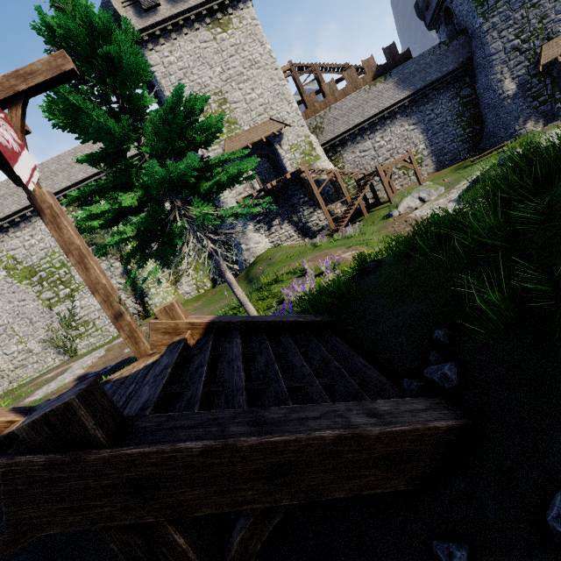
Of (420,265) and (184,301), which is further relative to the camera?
(184,301)

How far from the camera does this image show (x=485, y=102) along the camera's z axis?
2448 centimetres

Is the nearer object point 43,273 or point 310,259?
point 310,259

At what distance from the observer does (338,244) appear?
15.7 metres

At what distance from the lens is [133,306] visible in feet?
88.3

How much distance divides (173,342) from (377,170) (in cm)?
2238

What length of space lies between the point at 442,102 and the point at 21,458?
34.4 metres

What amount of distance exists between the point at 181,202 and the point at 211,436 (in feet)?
25.7

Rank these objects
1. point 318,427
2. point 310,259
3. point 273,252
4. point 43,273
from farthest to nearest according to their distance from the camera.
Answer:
point 43,273 > point 273,252 > point 310,259 > point 318,427

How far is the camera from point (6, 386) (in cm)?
2452

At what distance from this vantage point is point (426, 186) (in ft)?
62.5

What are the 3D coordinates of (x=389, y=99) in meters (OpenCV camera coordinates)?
(10.06, -16.69, 25.86)

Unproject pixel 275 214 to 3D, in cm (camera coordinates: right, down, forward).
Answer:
(-44, -602, 2553)

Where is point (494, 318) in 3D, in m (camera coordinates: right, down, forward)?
(1.76, 0.31, 2.31)

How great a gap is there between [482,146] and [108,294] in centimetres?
3369

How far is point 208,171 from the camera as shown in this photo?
820cm

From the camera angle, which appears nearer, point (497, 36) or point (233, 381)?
point (233, 381)

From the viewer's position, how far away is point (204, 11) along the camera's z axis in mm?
22000

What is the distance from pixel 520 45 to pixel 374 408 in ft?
110

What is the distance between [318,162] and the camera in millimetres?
25328

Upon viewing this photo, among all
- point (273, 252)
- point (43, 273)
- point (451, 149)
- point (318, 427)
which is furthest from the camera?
point (451, 149)

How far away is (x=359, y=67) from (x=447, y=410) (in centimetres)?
3281

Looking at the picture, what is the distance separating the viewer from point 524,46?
22.3 metres
